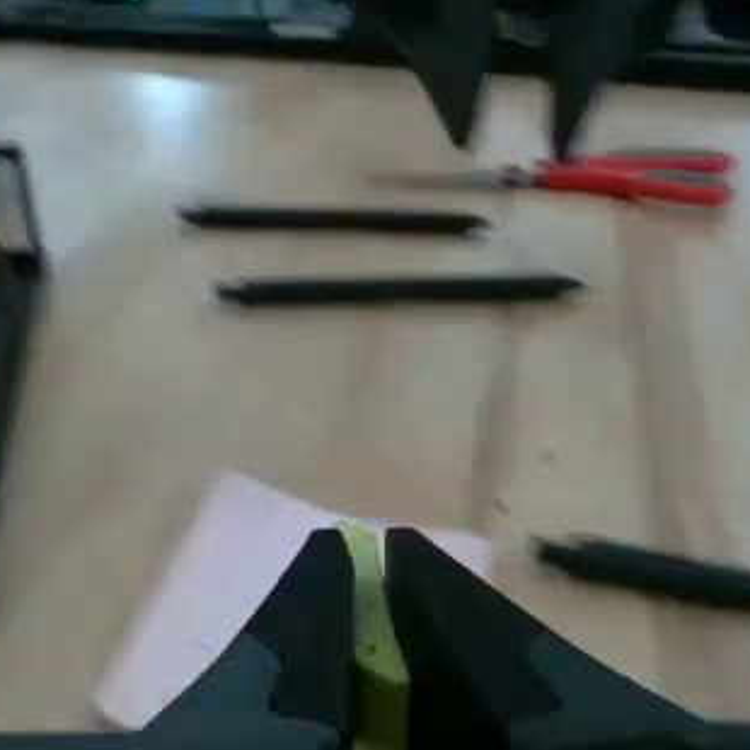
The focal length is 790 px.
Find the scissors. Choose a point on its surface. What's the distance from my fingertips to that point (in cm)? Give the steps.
Where the fingertips would meet: at (357, 556), depth ≈ 11.0 cm
Scissors: at (642, 172), depth ≈ 40.0 cm
Ahead = object depth - fingertip depth = 40.0 - 11.0 = 29.0 cm
Right of the fingertips ≈ 17.3 cm
Down from the fingertips ≈ -14.5 cm
Distance = √(ahead² + right² + down²) = √(29.0² + 17.3² + (-14.5)²) = 36.7 cm
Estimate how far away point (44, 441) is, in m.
0.242
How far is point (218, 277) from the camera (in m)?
0.329
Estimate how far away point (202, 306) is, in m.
0.310
